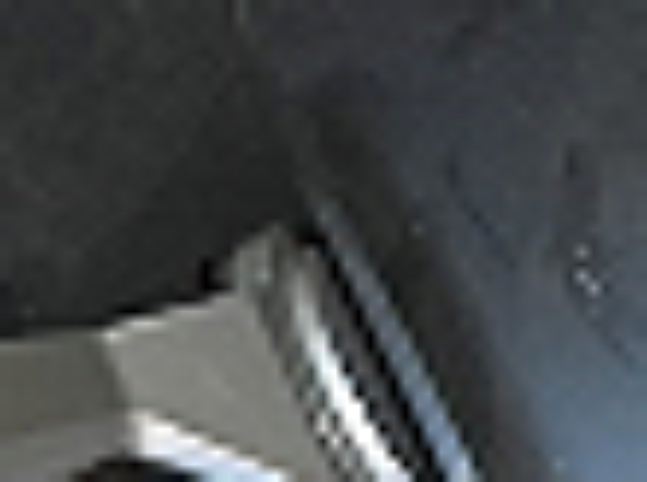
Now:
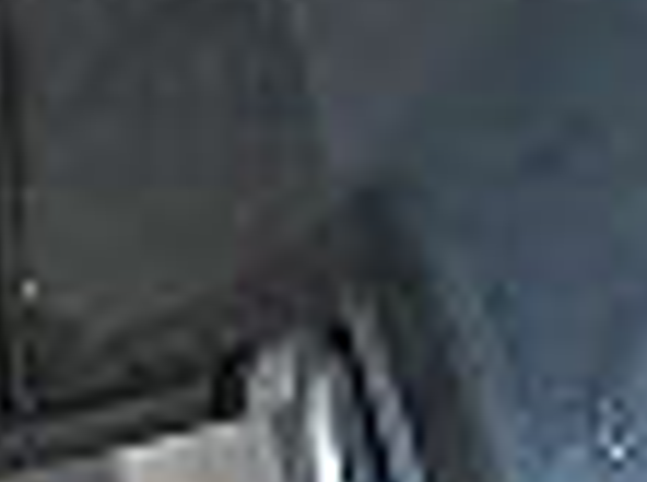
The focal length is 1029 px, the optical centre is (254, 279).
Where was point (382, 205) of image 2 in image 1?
[323, 104]
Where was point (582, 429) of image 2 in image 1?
[557, 274]
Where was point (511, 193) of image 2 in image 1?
[448, 67]
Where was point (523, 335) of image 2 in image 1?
[484, 198]
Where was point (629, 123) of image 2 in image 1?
out of view
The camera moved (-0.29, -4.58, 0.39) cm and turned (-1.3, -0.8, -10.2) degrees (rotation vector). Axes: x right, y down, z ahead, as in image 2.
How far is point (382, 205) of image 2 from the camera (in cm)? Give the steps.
Match in image 1: (323, 104)
Lens distortion: small
With the camera's turn undone = (323, 104) rotated by (1.3, 0.8, 10.2) degrees = (370, 96)
Disparity in y = 96 - 205 = -109 px
Pixels from centre = 96 - 279 = -183 px
Depth = (focal length * move down - pixels from centre * move ahead) / disparity = (1029 * (-4.58) - (-183) * 0.39) / (-109) = (-4712.82 - (-71.37)) / (-109) = -4641.45 / (-109) = 42.6 cm
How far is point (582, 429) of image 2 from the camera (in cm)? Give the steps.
Match in image 1: (557, 274)
Lens distortion: small
With the camera's turn undone = (557, 274) rotated by (1.3, 0.8, 10.2) degrees = (571, 306)
Disparity in y = 306 - 429 = -123 px
Pixels from centre = 306 - 279 = 27 px
Depth = (focal length * move down - pixels from centre * move ahead) / disparity = (1029 * (-4.58) - 27 * 0.39) / (-123) = (-4712.82 - 10.53) / (-123) = -4723.35 / (-123) = 38.4 cm
